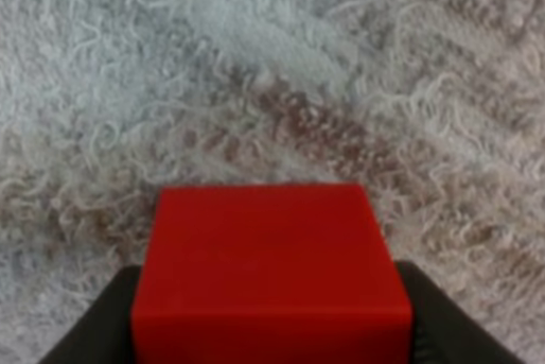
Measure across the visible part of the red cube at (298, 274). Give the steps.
True size ~ 3.5 cm
Edges: (141, 274), (398, 274)
Apparent size = 398 - 141 = 257 px
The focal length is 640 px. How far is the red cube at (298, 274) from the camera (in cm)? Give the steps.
Depth = focal length * true size / apparent size = 640 * 3.5 / 257 = 8.7 cm
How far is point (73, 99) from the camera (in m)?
0.115
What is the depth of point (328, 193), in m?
0.109
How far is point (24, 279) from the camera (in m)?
0.132
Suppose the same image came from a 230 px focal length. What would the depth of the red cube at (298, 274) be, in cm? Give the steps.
Depth = focal length * true size / apparent size = 230 * 3.5 / 257 = 3.1 cm
